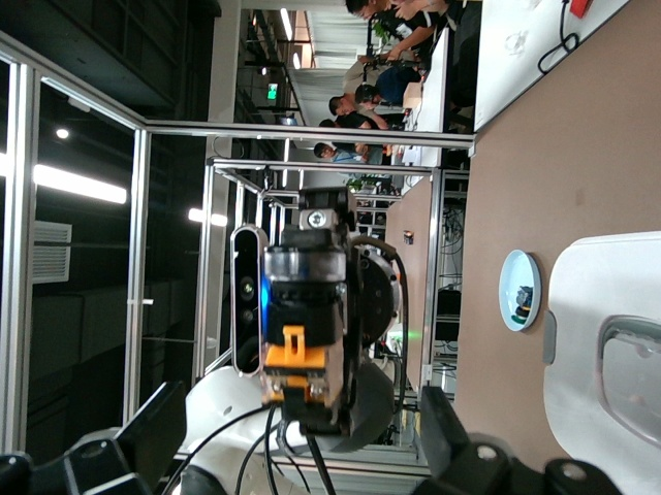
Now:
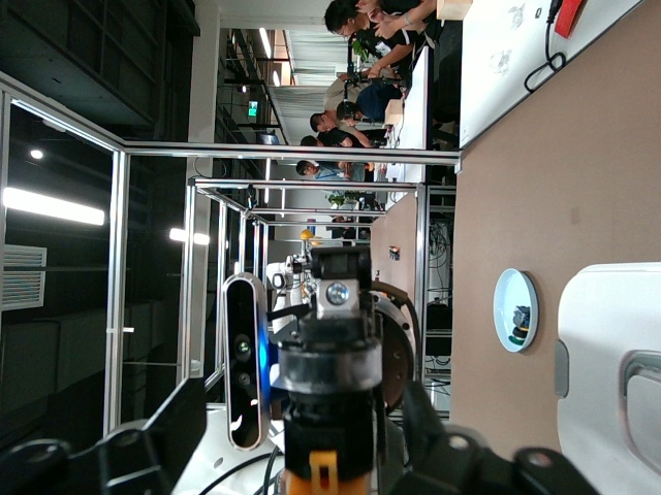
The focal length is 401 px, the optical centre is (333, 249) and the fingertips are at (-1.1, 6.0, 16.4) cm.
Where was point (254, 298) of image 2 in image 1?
[258, 247]
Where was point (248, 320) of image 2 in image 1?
[252, 265]
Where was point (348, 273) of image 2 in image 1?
[328, 207]
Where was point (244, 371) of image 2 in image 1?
[247, 308]
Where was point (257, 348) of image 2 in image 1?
[260, 291]
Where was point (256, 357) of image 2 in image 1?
[258, 299]
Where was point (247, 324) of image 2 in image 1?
[251, 268]
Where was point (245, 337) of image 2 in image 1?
[249, 279]
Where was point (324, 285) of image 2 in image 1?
[306, 212]
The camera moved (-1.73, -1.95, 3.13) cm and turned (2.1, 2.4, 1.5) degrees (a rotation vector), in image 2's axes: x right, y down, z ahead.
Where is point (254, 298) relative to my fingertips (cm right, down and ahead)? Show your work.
Same point in image 1: (258, 247)
Lens distortion: small
Corrected for the turn = (258, 247) rotated by (-2.1, -2.4, -1.5) degrees = (241, 264)
Shift in y = 264 - 298 = -34 px
Pixels from centre = 264 - 249 = 15 px
Depth = (focal length * move down - pixels from centre * move ahead) / shift = (401 * (-1.95) - 15 * 3.13) / (-34) = (-781.95 - 46.95) / (-34) = -828.9 / (-34) = 24.4 cm
Right of the camera = (x - centre x) * depth / focal length = (254 - 333) * 24.4 / 401 = -4.8 cm
Down from the camera = (y - centre y) * depth / focal length = (298 - 249) * 24.4 / 401 = 3.0 cm
From the fingertips = (right, down, depth) - fingertips = (-4.8, 3.0, 24.4) - (-1.1, 6.0, 16.4) = (-3.7, -3.0, 8.0) cm
Would closing now pinch that exact spot? no
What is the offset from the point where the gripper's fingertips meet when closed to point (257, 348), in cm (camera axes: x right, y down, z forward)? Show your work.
Same point in image 1: (260, 291)
Lens distortion: small
Corrected for the turn = (260, 291) rotated by (-2.1, -2.4, -1.5) degrees = (243, 308)
Shift in y = 308 - 348 = -40 px
Pixels from centre = 308 - 249 = 59 px
Depth = (focal length * move down - pixels from centre * move ahead) / shift = (401 * (-1.95) - 59 * 3.13) / (-40) = (-781.95 - 184.67) / (-40) = -966.62 / (-40) = 24.2 cm
Right of the camera = (x - centre x) * depth / focal length = (257 - 333) * 24.2 / 401 = -4.6 cm
Down from the camera = (y - centre y) * depth / focal length = (348 - 249) * 24.2 / 401 = 6.0 cm
From the fingertips = (right, down, depth) - fingertips = (-4.6, 6.0, 24.2) - (-1.1, 6.0, 16.4) = (-3.5, 0.0, 7.8) cm
Would closing now pinch that exact spot? no
